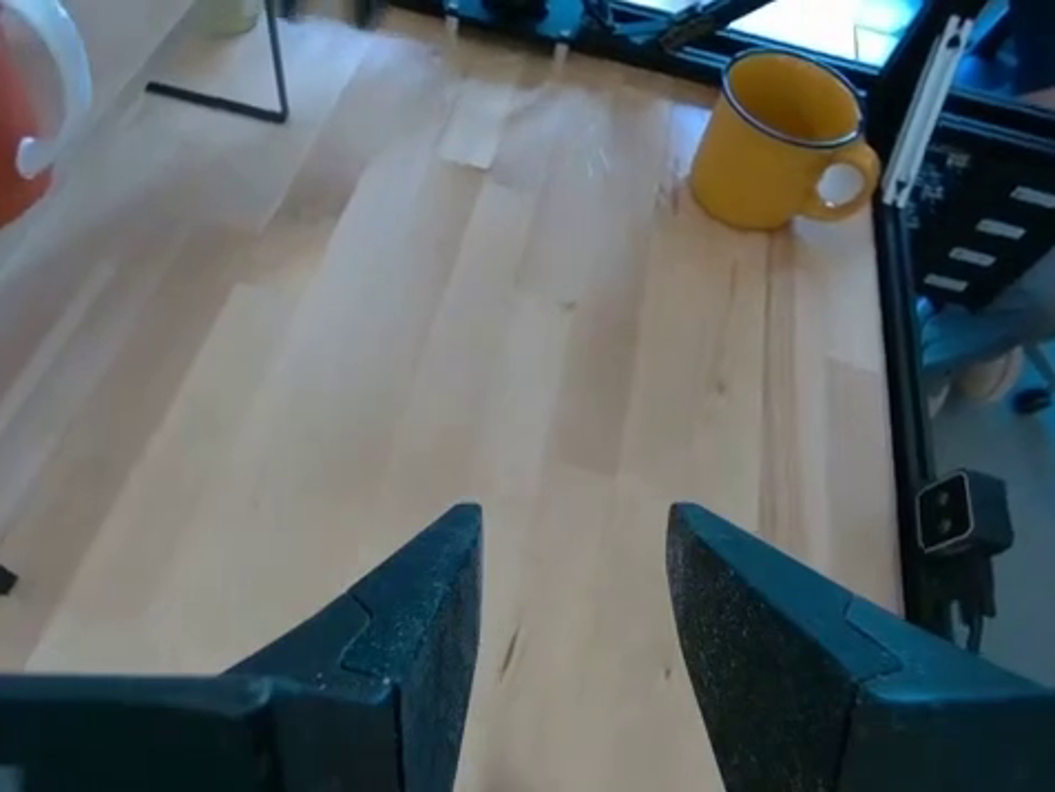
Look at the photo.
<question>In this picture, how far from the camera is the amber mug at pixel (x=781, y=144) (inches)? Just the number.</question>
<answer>20.6</answer>
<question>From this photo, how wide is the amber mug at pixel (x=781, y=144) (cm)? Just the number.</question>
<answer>13.4</answer>
